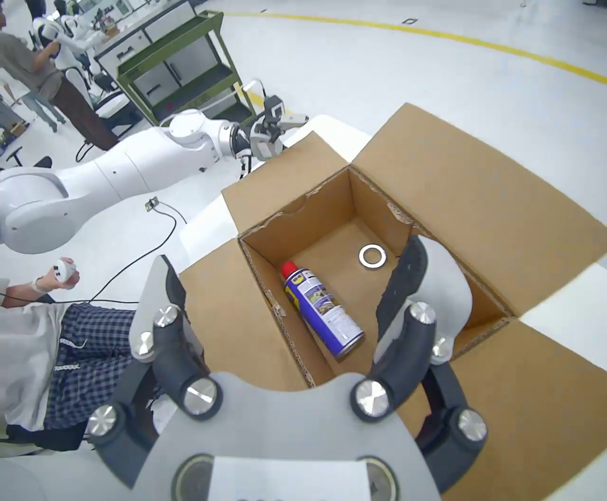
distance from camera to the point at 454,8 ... 201 centimeters
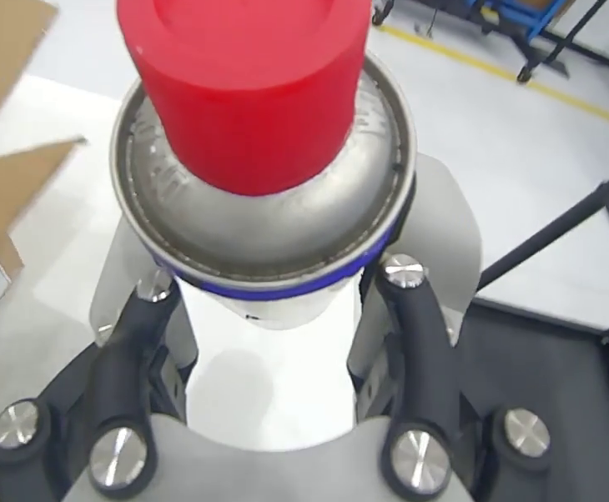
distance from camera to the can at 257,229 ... 8 centimeters
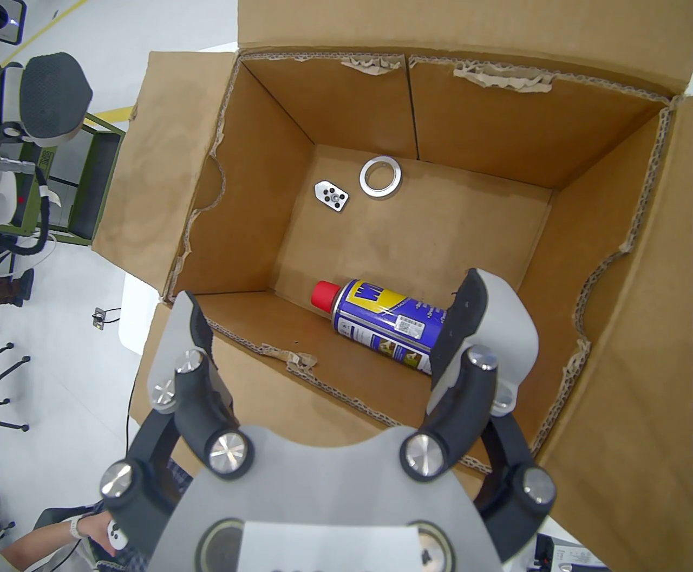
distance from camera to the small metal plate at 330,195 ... 32 centimeters
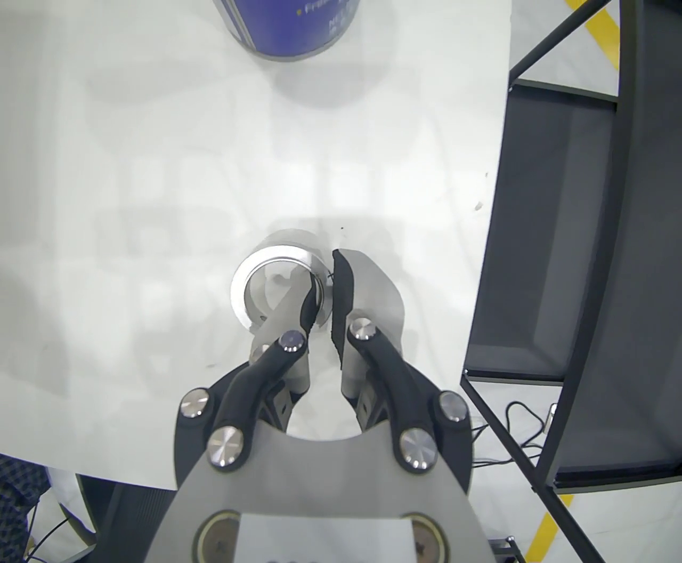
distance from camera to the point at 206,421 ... 7 centimeters
